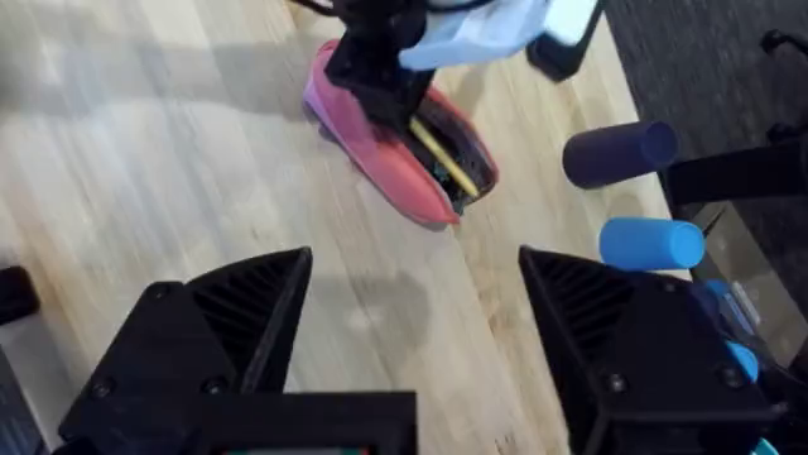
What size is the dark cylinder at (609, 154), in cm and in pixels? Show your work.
Actual span ≈ 13.2 cm
Endpoints: (563, 166), (676, 138)
Span in the image = √((676 − 563)² + (166 − 138)²) = 116 px
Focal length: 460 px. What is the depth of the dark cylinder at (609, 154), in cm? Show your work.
Depth = focal length × actual span / span in the image = 460 × 13.2 / 116 = 52.3 cm
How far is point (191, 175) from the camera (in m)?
0.47
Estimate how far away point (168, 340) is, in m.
0.12
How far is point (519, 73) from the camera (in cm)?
58.5
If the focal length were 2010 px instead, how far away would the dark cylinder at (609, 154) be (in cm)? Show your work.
Depth = focal length × actual span / span in the image = 2010 × 13.2 / 116 = 228.7 cm
